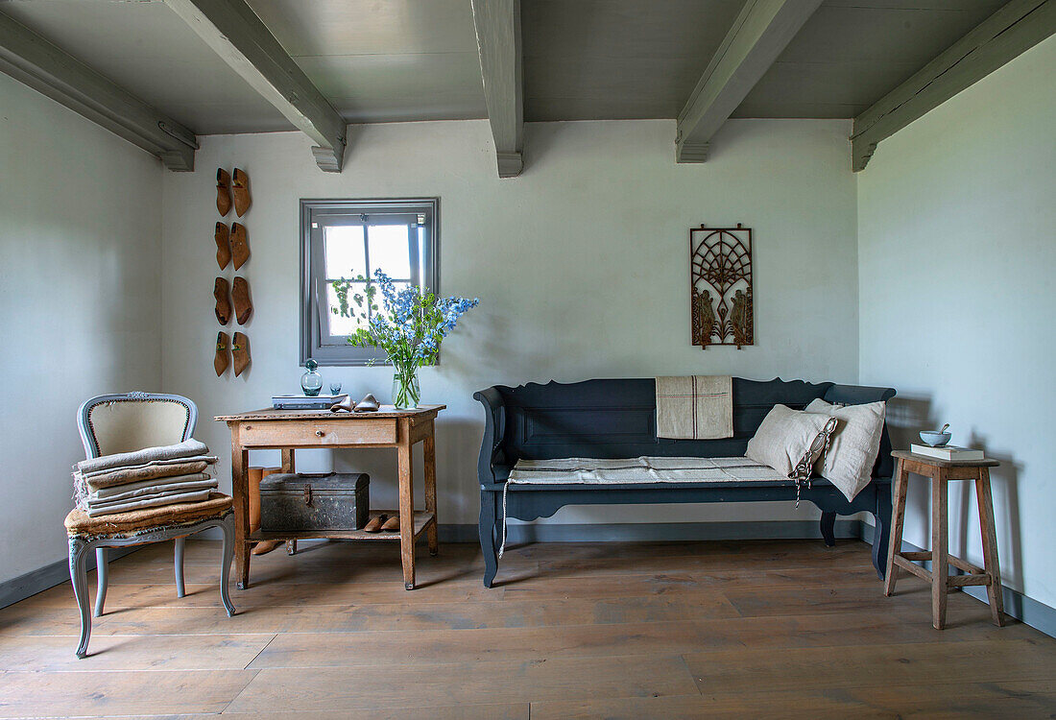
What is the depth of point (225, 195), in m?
3.553
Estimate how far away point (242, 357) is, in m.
3.545
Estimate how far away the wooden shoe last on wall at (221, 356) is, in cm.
354.5
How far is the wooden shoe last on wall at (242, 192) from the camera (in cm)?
356.4
